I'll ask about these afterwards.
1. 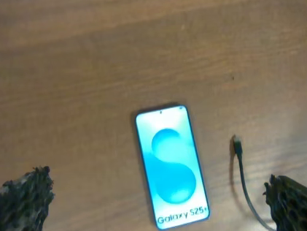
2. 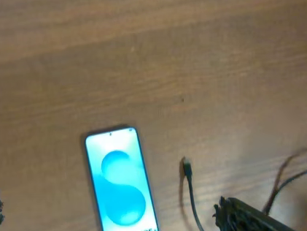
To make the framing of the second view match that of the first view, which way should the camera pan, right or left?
left

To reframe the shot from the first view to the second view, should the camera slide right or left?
right

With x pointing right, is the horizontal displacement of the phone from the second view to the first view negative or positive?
positive

